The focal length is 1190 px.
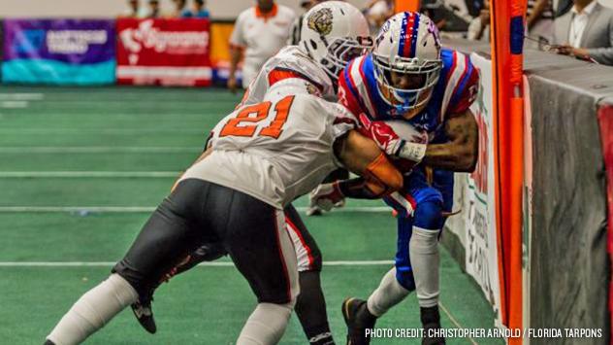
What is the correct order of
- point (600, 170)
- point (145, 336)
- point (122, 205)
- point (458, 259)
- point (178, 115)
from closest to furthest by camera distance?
point (600, 170), point (145, 336), point (458, 259), point (122, 205), point (178, 115)

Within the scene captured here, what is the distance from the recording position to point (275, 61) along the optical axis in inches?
215

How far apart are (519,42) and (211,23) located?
58.4 feet

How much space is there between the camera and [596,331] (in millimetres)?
3832

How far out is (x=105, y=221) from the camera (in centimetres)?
959

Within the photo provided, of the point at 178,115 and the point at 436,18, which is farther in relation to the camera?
the point at 178,115

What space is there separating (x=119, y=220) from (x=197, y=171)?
533cm

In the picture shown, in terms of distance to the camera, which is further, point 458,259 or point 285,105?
point 458,259

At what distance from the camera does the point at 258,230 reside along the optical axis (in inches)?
169

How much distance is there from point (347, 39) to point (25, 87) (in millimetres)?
17931

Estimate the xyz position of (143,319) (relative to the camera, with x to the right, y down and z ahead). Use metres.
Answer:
(-0.70, 0.63, 5.13)

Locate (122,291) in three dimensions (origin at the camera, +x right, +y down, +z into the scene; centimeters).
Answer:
(-68, 44, 439)

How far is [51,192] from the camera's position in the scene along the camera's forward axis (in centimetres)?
1095

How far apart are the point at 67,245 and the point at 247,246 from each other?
15.1ft

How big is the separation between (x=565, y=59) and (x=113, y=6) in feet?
73.1

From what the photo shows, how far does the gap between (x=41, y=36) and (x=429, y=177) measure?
18.5 metres

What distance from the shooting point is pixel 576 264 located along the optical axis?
4086 millimetres

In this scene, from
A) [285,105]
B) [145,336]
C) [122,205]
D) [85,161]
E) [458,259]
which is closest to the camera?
[285,105]

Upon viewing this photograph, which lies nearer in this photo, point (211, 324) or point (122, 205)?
point (211, 324)

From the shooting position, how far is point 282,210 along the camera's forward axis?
440cm

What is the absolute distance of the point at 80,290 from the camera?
23.7 ft

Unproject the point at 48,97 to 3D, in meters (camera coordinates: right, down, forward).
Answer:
(-4.44, -1.29, 20.55)

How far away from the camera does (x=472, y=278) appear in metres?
7.31
